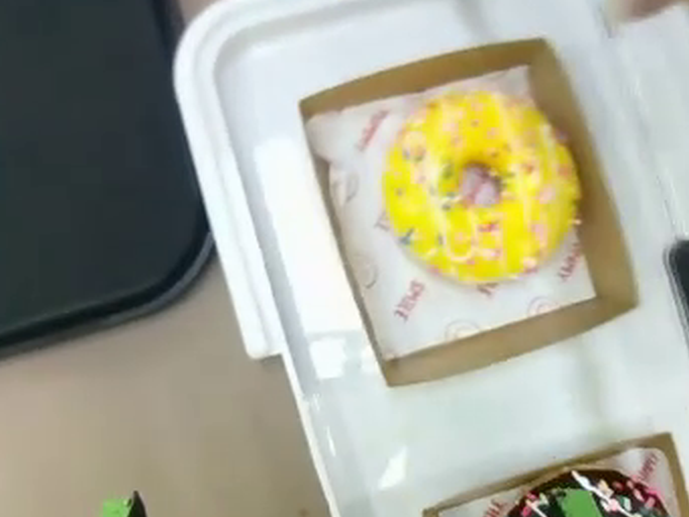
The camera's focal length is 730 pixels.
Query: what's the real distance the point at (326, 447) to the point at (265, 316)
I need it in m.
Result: about 0.07 m
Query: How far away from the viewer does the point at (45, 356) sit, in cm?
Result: about 36 cm
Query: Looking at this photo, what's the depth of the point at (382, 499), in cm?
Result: about 35 cm
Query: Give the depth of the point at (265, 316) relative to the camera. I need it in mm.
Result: about 341 mm
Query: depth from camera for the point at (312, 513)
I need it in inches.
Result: about 14 in
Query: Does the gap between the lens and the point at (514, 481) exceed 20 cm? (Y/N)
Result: Y
